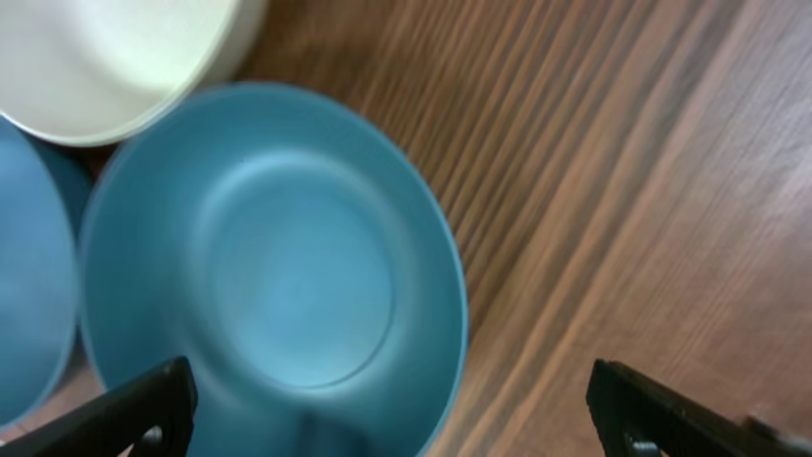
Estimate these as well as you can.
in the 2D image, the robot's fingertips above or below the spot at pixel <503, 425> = above
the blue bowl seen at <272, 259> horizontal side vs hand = left
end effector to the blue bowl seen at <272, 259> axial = 134 millimeters
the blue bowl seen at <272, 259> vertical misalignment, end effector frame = down: 44 millimeters
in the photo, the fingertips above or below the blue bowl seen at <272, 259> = below
